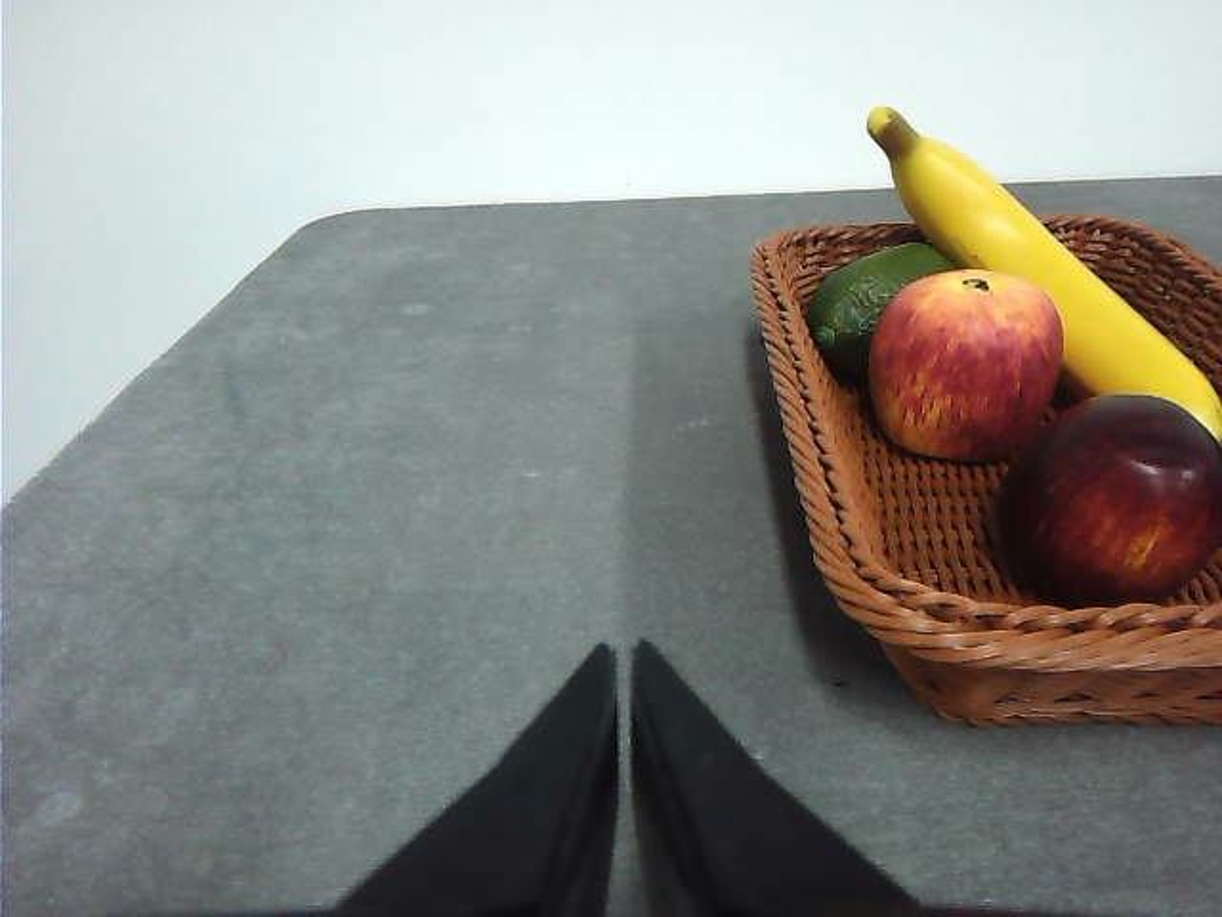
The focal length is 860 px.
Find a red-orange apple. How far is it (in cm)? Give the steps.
Location: (969, 342)
Edge pixels: (966, 270), (966, 459)
Span in pixels = 459 - 270 = 189 px
Actual span ~ 7.2 cm
Depth = focal length * actual span / span in pixels = 860 * 7.2 / 189 = 32.8 cm
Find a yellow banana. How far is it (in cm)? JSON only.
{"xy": [957, 201], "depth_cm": 38.5}
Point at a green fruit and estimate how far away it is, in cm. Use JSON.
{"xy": [854, 295], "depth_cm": 38.0}
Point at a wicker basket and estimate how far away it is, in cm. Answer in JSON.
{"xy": [1096, 667], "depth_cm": 19.9}
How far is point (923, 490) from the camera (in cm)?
33.2
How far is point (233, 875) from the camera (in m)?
0.223
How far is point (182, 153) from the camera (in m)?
0.697
